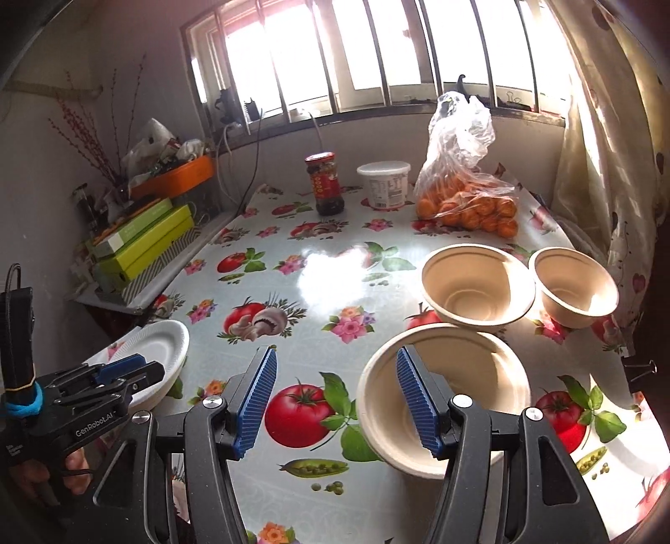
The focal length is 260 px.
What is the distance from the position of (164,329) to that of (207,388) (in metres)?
0.145

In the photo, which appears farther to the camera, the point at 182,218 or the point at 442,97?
the point at 182,218

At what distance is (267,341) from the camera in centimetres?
30.1

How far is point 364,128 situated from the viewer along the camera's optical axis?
1.893ft

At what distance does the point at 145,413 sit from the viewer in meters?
0.062

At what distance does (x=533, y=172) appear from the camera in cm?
49.5

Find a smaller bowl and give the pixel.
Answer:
[574,293]

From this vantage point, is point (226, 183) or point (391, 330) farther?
point (226, 183)

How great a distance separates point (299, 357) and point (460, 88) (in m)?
0.747

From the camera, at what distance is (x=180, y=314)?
38.2 cm

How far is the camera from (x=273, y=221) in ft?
1.999

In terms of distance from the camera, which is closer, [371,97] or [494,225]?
[494,225]

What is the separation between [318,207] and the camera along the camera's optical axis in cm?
56.9

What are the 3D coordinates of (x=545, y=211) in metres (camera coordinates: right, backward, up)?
(0.403, -0.357, 0.140)

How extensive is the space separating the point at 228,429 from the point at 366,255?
0.359 m

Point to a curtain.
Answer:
(607, 167)

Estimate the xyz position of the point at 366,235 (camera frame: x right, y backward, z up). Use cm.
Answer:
(5.7, -45.8, 8.8)

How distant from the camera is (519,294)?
22.4 cm

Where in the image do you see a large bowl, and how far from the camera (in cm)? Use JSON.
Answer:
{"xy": [478, 288], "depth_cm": 28.0}

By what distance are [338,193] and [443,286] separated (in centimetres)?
35.4
